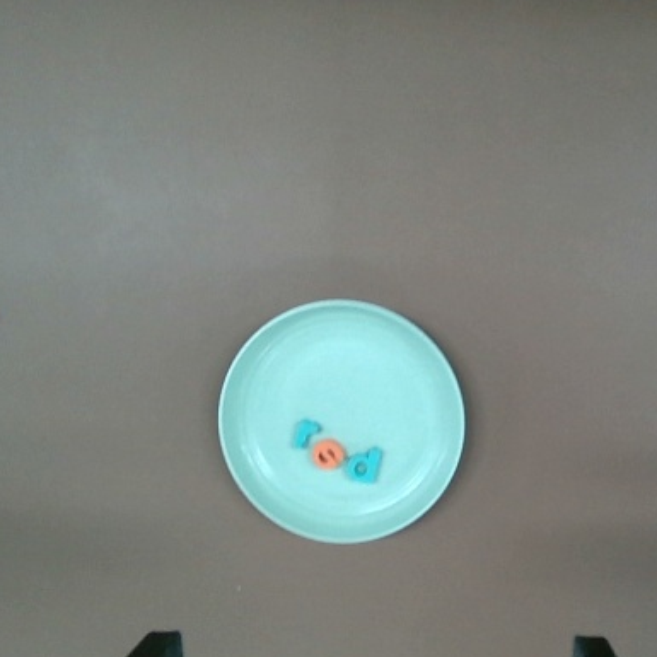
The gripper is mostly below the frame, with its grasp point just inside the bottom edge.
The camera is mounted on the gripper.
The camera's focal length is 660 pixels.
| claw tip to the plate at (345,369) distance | 40 cm |
